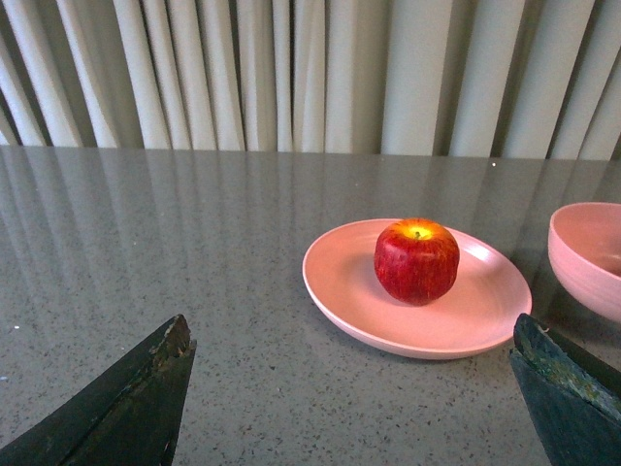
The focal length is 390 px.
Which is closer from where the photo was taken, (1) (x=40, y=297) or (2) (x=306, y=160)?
(1) (x=40, y=297)

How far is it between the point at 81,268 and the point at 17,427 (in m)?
0.18

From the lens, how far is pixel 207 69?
65.2cm

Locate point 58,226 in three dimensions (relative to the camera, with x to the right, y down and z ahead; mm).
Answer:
(-303, -14, 462)

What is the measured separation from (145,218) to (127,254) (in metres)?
0.09

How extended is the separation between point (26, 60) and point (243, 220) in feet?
1.64

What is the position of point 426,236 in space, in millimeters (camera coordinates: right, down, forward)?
(94, -2, 313)

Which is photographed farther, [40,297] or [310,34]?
[310,34]

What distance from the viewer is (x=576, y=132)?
0.69 meters

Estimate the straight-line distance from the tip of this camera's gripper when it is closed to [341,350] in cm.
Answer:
20.1

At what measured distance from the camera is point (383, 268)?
320 mm

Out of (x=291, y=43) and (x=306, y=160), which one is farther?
(x=306, y=160)

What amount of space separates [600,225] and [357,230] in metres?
0.23

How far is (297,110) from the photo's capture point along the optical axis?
2.225 feet

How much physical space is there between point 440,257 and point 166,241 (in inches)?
11.61

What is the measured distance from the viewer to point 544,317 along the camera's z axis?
330 mm

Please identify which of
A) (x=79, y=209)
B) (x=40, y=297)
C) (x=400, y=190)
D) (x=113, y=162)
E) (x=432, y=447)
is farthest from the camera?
(x=113, y=162)

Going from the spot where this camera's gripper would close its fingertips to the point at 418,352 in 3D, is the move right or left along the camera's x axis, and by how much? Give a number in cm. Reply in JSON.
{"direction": "right", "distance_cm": 6.6}

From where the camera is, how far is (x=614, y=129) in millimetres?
688

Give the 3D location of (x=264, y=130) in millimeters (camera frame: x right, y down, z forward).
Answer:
(-83, -196, 704)

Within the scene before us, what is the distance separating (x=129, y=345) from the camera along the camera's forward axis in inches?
11.63

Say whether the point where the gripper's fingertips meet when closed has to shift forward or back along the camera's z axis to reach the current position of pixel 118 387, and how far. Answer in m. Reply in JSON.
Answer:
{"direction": "back", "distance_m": 0.030}

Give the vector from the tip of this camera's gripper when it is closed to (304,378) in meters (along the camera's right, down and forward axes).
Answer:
(-0.013, 0.076, 0.168)

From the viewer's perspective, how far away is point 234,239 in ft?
1.45

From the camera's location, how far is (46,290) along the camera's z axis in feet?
1.16

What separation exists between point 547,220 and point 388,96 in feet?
1.12

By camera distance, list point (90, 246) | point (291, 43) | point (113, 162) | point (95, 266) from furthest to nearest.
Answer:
point (113, 162) → point (291, 43) → point (90, 246) → point (95, 266)
